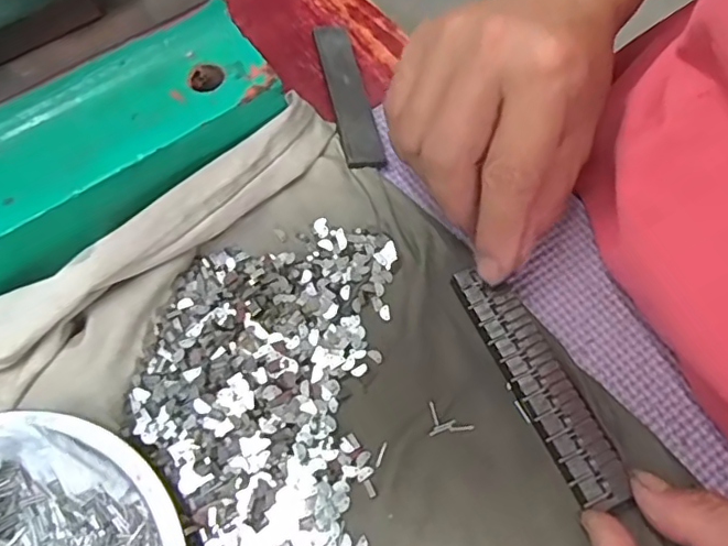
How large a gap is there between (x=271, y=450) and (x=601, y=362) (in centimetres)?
13.3

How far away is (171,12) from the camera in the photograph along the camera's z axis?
255mm

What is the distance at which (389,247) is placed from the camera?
0.27 metres

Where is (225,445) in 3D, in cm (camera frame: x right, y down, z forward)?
(-5.0, 6.2, 23.2)

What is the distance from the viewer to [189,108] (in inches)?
9.80

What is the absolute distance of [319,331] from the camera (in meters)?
0.25

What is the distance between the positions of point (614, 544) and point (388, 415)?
0.277 feet

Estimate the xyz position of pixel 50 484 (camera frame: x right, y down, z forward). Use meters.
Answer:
(-0.115, 0.077, 0.234)

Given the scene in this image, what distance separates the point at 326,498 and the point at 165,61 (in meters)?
0.18

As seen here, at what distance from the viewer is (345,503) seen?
229 mm

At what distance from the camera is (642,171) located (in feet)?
0.77

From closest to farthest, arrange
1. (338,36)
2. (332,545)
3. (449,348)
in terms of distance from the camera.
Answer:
(332,545) < (449,348) < (338,36)

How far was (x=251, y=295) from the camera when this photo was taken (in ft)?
0.84

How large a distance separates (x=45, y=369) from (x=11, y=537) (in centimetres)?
5.8

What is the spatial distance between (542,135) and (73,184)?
17.3cm

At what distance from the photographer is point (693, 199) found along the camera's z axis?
0.729 ft

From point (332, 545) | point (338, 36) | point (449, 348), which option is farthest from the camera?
point (338, 36)

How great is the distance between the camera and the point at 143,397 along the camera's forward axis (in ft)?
0.79

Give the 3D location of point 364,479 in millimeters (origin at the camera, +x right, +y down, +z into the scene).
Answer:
(0, 74, 232)

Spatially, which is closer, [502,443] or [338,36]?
[502,443]

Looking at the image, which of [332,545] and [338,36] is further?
[338,36]

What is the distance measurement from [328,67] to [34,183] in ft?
0.50
